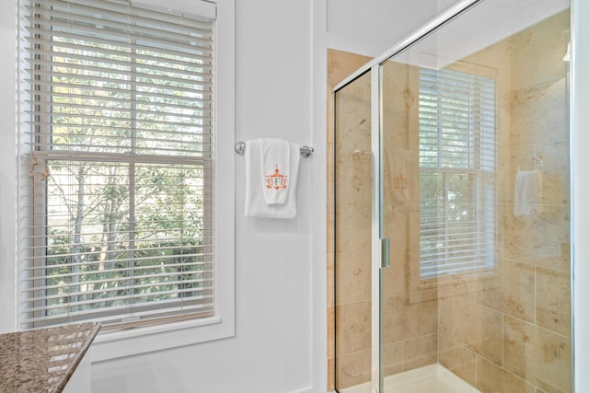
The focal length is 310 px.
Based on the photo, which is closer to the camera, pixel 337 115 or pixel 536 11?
pixel 536 11

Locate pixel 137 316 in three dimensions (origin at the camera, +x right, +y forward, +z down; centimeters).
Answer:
(-68, 133, 52)

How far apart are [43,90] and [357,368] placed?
75.1 inches

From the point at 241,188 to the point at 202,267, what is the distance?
0.42 meters

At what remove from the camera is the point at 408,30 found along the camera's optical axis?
194cm

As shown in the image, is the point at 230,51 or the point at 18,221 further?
the point at 230,51

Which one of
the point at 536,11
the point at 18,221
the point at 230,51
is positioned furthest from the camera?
the point at 230,51

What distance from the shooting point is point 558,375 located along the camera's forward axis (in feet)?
3.38

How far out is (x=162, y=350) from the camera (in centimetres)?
135

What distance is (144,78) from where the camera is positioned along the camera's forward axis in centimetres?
137

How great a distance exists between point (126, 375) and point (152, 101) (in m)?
1.19

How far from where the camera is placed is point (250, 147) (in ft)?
4.80

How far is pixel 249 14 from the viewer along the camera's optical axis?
4.93 feet

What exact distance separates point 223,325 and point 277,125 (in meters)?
1.01

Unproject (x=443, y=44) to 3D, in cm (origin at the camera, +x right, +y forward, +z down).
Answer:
(58, 120, -60)

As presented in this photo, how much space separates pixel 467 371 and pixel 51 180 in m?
1.99

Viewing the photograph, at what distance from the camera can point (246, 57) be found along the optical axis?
59.0 inches

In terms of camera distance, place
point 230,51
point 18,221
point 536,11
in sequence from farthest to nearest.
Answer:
point 230,51
point 18,221
point 536,11

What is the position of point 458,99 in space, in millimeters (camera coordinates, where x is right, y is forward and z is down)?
(670, 1246, -394)

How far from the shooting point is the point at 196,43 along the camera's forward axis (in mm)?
1425

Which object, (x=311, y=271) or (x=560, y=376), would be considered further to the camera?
(x=311, y=271)

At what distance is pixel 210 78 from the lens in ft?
4.80

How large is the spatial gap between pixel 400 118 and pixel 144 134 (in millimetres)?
1146
